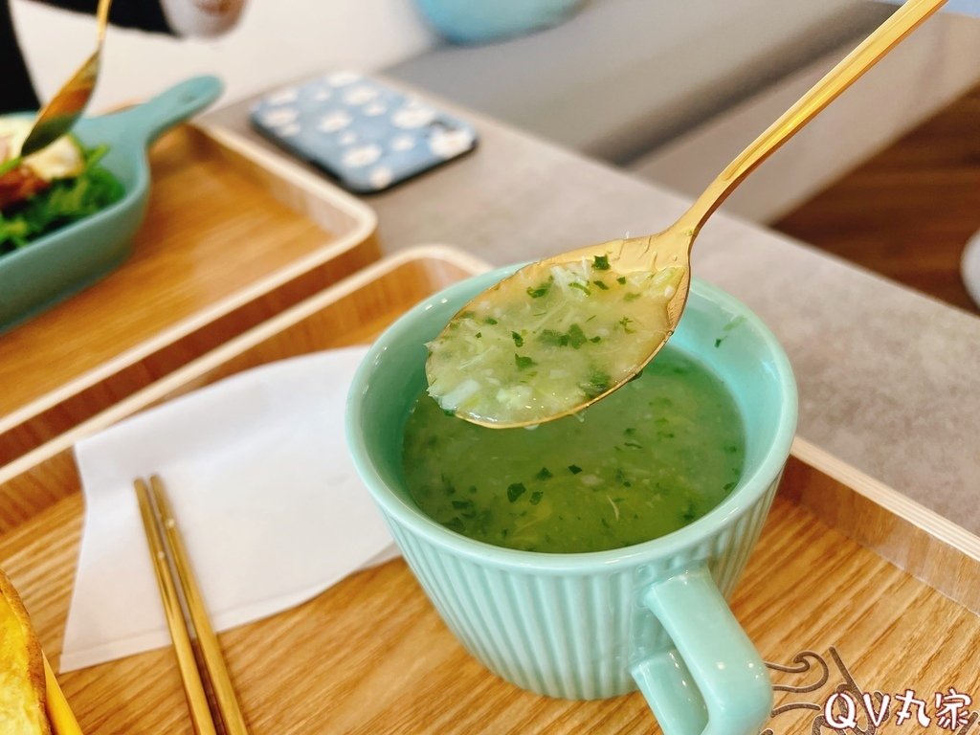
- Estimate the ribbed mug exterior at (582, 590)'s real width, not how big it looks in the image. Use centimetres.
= 10.2
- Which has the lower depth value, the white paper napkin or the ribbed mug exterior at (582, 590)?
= ribbed mug exterior
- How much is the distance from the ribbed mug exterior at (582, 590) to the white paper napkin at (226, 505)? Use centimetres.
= 14.3
